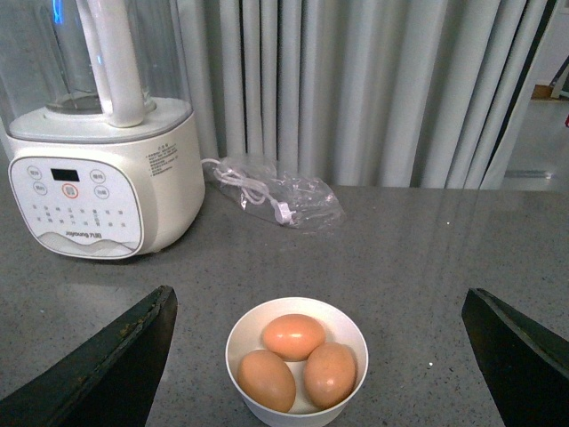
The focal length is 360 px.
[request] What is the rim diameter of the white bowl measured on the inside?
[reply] roughly 4.4 inches
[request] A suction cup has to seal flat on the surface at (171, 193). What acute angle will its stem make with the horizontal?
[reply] roughly 0°
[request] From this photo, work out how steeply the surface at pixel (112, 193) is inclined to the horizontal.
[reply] roughly 89°
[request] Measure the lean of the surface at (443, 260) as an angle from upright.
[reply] roughly 90°
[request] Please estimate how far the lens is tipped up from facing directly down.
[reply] roughly 60°
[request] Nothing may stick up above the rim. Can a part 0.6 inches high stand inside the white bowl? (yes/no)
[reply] yes
